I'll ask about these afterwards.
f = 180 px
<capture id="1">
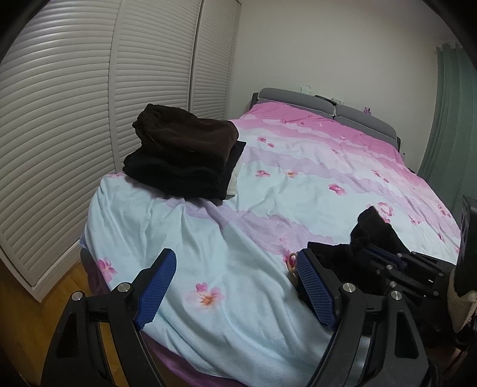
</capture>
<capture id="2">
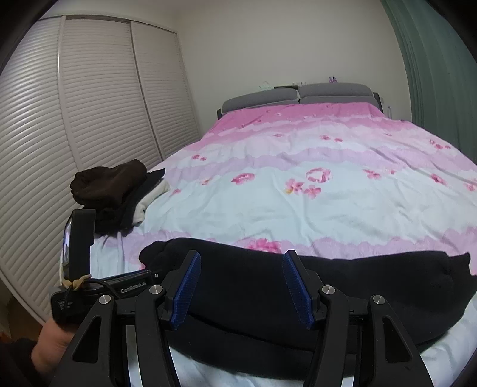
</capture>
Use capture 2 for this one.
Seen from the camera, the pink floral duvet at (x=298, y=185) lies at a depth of 42 cm.
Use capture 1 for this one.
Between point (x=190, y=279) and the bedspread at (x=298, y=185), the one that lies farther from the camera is the bedspread at (x=298, y=185).
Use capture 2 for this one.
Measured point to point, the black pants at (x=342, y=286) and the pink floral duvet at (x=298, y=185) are 28 cm apart.
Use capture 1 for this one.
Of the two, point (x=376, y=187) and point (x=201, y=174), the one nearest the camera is point (x=201, y=174).
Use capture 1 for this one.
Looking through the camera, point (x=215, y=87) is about 187 cm away.
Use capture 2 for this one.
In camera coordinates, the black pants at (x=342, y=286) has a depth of 18 cm.
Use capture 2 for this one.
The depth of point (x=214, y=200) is 45 cm.
